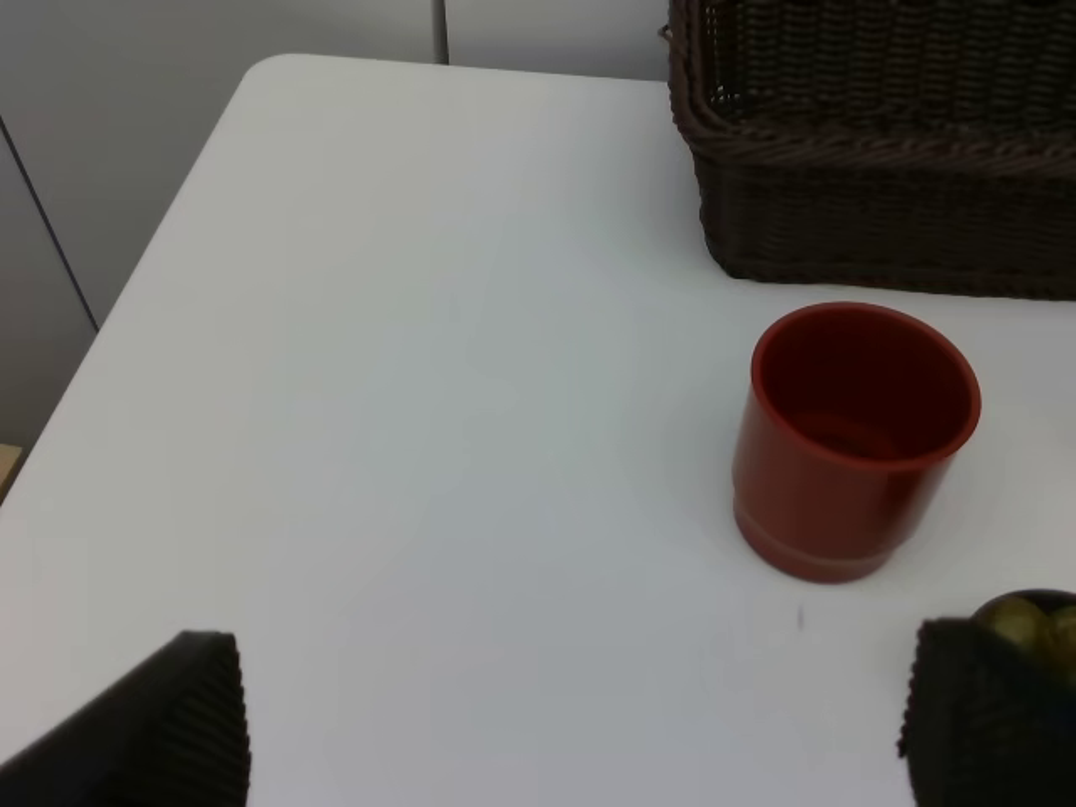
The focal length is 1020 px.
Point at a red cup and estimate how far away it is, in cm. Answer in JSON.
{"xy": [865, 404], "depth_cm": 42.3}
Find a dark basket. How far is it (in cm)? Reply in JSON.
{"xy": [880, 142], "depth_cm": 43.4}
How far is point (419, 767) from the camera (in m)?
0.357
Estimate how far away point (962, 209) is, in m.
0.462
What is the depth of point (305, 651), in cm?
38.3
